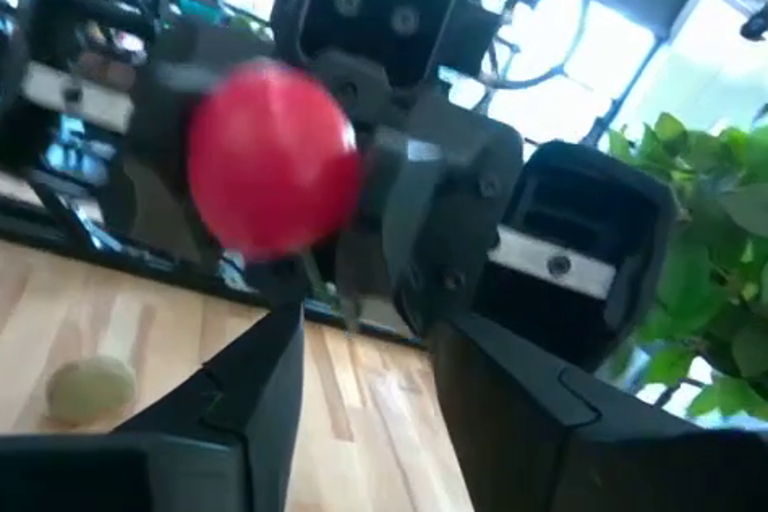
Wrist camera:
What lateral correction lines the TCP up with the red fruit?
left by 1.8 centimetres
